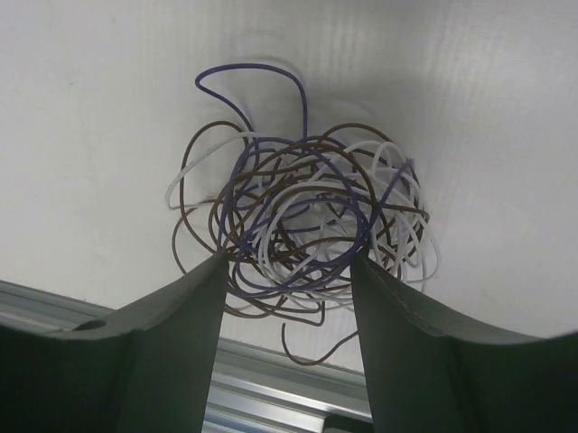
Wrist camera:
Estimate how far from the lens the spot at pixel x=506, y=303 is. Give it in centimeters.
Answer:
19.0 cm
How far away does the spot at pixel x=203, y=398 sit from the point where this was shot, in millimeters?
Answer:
109 mm
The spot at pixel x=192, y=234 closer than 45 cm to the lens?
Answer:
yep
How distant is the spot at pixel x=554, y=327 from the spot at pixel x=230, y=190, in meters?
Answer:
0.185 m
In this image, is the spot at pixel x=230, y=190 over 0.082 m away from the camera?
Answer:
yep
